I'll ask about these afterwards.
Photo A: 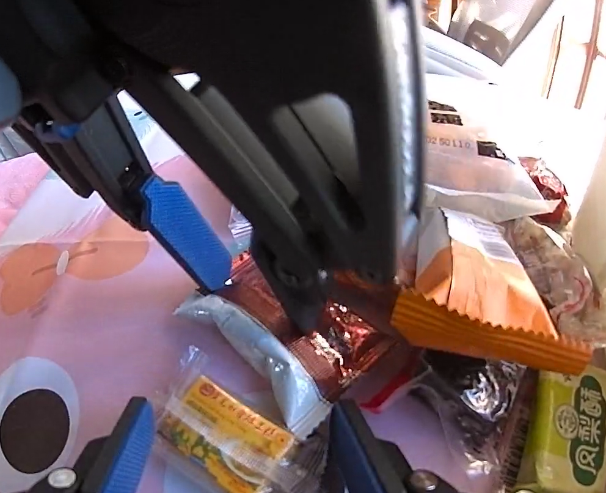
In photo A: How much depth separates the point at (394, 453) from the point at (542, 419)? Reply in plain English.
The point at (542, 419) is 2.1 cm farther back.

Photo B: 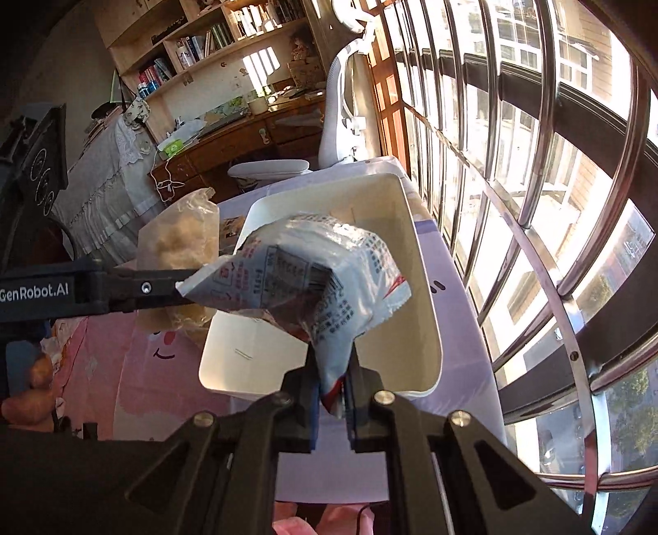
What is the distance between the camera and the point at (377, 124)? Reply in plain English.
Somewhere near 84.3 cm.

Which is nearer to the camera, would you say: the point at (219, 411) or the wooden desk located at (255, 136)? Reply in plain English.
The point at (219, 411) is closer to the camera.

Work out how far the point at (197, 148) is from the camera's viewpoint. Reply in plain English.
Its depth is about 109.0 cm.

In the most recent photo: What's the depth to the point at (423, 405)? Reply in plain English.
Maybe 24.1 cm.

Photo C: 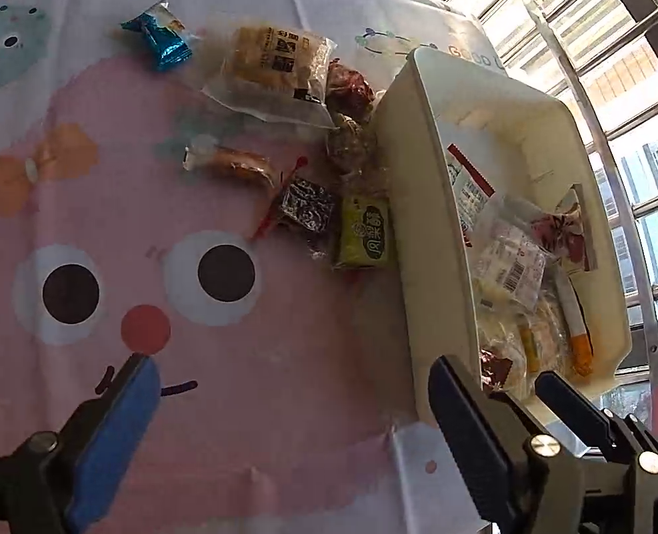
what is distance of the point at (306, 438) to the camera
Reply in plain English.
The depth is 28.2 cm.

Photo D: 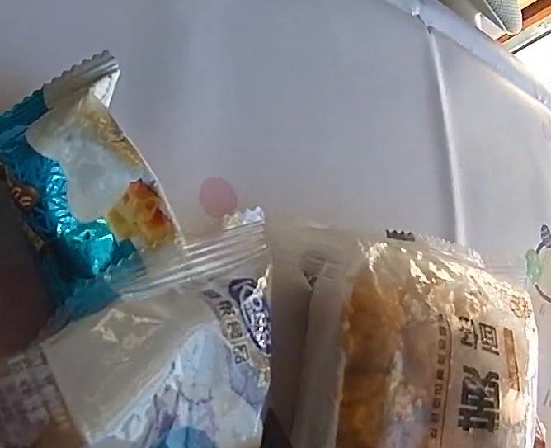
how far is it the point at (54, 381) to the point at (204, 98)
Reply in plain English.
I get 10.6 cm.

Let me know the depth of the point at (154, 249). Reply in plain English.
Roughly 11.1 cm.

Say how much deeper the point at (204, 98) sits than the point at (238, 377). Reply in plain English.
I'd say 6.0 cm.

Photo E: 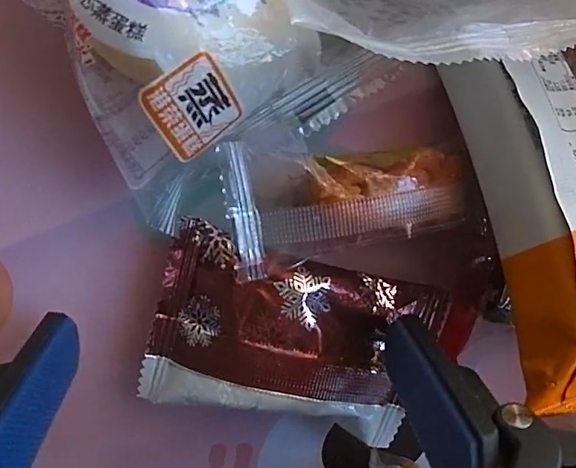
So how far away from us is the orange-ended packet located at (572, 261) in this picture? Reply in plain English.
Somewhere near 9.2 cm.

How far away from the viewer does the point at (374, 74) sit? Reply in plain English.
Roughly 12.3 cm from the viewpoint.

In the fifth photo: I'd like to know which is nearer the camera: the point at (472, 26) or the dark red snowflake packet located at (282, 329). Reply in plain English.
I'd say the point at (472, 26).

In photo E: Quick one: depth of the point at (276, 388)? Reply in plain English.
11.7 cm, roughly.

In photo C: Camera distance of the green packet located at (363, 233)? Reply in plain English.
It's roughly 32.1 cm from the lens.

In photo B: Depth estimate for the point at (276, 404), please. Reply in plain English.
Roughly 7.5 cm from the viewpoint.

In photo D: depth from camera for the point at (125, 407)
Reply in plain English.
Estimated at 8.1 cm.

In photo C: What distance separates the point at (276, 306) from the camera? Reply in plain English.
Somewhere near 29.8 cm.

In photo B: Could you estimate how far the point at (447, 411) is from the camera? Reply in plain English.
That's 22.9 cm.

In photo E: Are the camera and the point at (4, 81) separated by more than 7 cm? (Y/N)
Y.

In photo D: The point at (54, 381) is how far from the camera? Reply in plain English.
Roughly 7.9 cm.

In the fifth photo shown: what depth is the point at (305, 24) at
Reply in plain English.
The camera is 8.9 cm from the point at (305, 24).

